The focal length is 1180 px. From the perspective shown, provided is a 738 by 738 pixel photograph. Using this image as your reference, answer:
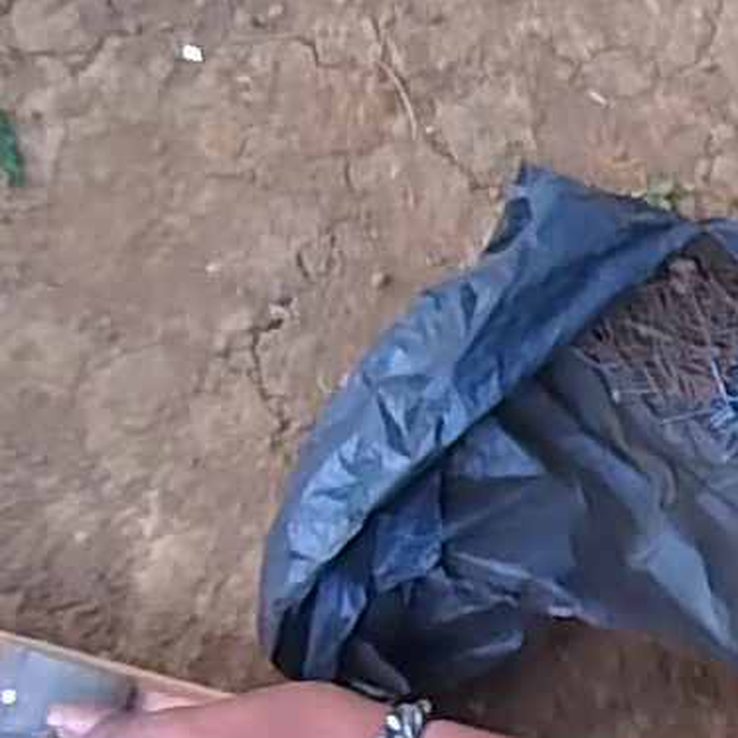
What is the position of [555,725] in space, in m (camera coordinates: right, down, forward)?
(0.076, 0.143, 0.474)

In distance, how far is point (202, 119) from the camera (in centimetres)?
55.1

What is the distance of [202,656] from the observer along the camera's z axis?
49.3 cm

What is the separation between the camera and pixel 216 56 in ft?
1.831

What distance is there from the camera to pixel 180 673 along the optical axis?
49.1 cm

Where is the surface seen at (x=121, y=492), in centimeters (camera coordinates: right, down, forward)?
(-10.0, 5.1, 51.4)

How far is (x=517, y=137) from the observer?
0.527m

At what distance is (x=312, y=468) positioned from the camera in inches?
17.16

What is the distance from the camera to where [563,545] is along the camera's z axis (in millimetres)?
453

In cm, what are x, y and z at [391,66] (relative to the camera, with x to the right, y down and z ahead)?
(1.2, -13.9, 54.2)

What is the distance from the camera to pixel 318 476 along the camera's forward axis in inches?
17.09

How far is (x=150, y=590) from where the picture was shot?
501 millimetres

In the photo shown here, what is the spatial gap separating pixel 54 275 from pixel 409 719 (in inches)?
10.80

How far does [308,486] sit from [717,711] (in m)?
0.191
